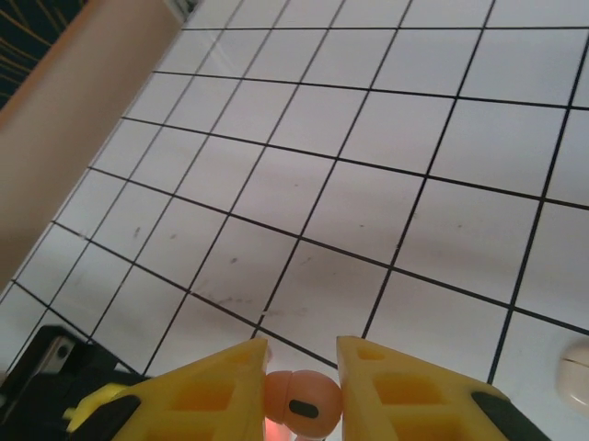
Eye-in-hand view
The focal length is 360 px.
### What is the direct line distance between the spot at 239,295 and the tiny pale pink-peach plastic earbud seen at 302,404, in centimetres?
29.9 cm

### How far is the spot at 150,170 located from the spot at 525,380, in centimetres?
49.3 cm

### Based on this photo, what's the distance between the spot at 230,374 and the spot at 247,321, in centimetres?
30.3 cm

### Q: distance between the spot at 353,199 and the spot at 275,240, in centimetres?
9.4 cm

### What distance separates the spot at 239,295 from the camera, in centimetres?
38.1 cm

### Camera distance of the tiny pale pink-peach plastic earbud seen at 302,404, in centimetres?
8.9 cm

